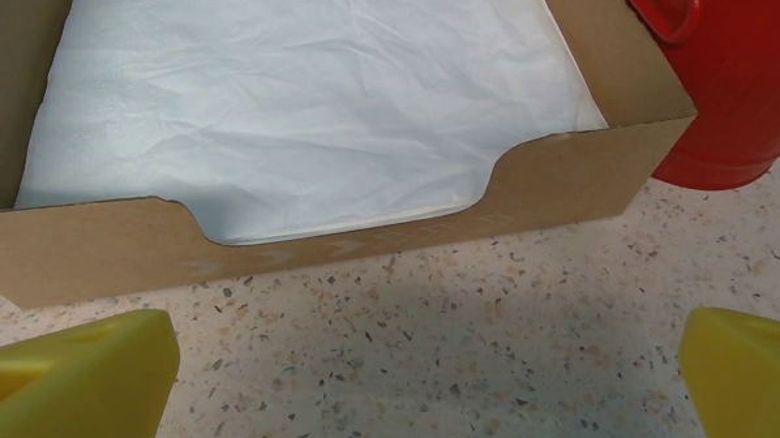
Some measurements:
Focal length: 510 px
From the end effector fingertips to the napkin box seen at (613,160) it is 3.5 inches.
